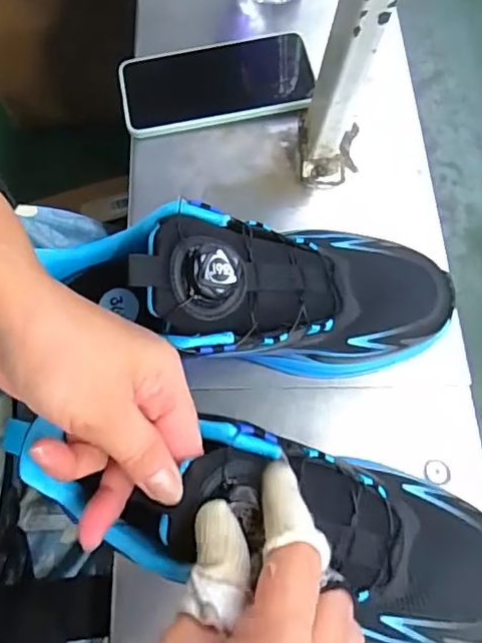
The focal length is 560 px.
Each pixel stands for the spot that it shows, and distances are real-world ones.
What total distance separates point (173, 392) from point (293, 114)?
0.946ft

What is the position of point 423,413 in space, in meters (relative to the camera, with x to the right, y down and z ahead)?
(0.118, 0.052, 0.398)

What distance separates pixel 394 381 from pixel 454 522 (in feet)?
0.311

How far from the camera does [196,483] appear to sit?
0.268m

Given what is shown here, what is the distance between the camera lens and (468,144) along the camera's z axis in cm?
46.5

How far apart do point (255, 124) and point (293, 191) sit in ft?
0.231

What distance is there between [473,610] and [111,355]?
0.752 feet

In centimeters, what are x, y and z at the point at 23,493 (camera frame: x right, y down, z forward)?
(-14.5, 10.6, 38.4)

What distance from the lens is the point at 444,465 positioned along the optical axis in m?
0.392

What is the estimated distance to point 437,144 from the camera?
1.551 ft

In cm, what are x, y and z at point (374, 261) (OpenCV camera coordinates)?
(8.4, -4.4, 36.5)

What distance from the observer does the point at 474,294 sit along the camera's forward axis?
43.8 centimetres

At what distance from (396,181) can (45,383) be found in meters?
0.329

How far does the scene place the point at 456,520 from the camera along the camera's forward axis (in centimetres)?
33.2

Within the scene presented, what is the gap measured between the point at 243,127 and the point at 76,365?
291 millimetres

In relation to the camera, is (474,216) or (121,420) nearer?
(121,420)

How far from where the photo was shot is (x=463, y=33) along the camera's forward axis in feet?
1.619

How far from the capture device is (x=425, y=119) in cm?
47.6

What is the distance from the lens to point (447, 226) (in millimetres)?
456
